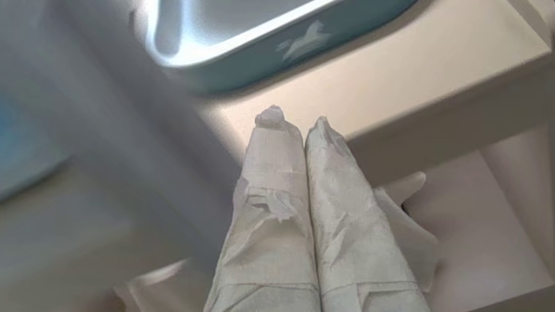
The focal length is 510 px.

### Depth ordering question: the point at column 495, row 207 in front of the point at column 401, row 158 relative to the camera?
Nope.

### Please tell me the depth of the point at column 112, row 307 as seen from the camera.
1.035 m from the camera.

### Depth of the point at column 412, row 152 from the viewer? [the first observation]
Close to 0.496 m.

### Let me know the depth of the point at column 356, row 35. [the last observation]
It's roughly 0.539 m from the lens.

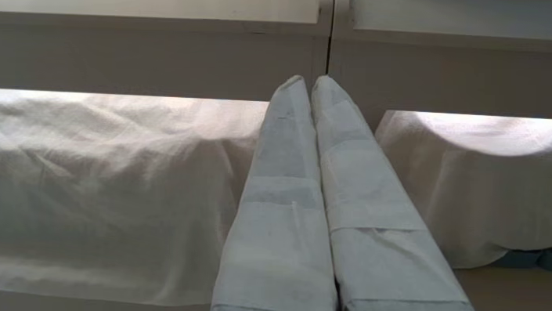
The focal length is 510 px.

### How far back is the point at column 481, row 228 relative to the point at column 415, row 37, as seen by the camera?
The gap is 0.310 m.

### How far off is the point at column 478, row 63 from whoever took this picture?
Close to 0.511 m.

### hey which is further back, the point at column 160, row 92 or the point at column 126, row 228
the point at column 126, row 228

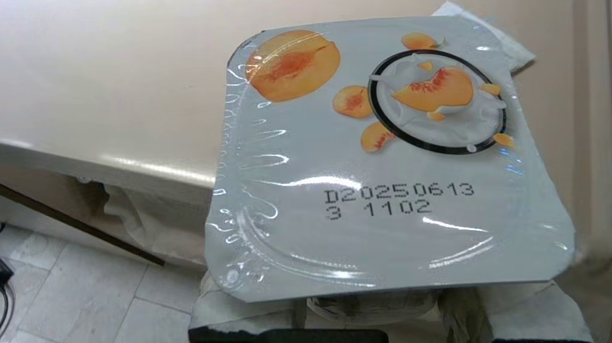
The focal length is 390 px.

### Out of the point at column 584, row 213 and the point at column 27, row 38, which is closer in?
The nearer one is the point at column 584, row 213.

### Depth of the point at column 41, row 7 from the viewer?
Roughly 0.486 m from the viewpoint.

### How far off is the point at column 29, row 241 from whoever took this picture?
Its depth is about 1.333 m.

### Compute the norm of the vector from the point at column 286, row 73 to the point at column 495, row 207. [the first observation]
Best guess: 0.521 m.

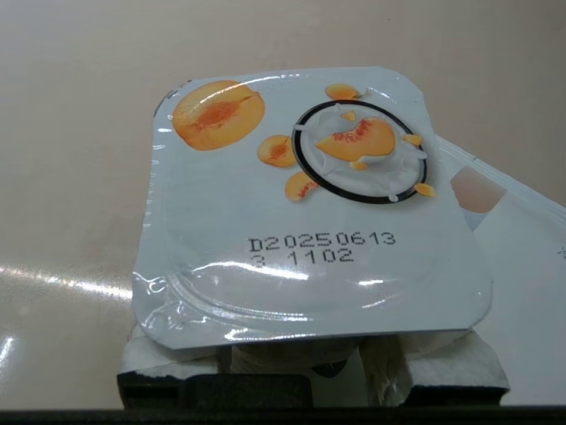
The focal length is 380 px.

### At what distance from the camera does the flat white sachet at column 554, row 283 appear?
Roughly 0.122 m.

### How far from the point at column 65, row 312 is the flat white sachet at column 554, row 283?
roughly 0.149 m

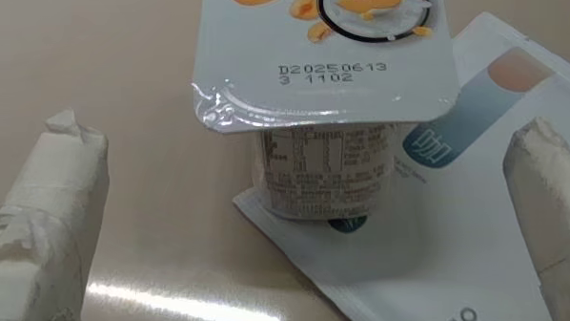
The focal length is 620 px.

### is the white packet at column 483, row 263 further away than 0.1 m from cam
Yep.

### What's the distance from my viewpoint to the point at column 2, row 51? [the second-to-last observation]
The depth is 0.159 m.

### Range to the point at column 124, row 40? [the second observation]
I'd estimate 0.513 m.

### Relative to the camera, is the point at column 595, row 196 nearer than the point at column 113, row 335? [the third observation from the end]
Yep.

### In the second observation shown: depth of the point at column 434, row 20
Maybe 0.507 m.

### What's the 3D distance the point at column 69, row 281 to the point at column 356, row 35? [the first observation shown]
I'd say 0.413 m.

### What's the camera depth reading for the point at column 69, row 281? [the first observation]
Looks like 0.564 m.

